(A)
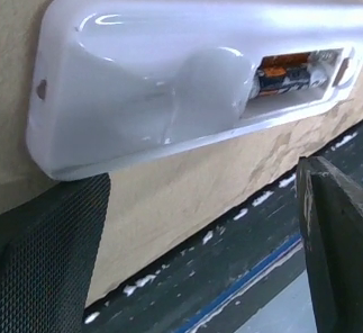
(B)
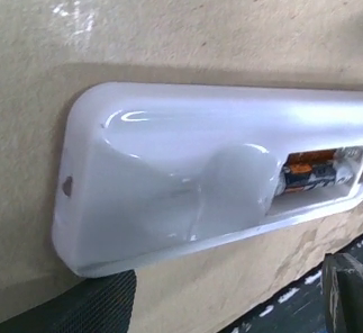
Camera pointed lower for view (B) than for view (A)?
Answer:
No.
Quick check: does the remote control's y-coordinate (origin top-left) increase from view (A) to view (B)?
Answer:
Yes.
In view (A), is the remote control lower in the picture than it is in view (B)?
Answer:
No.
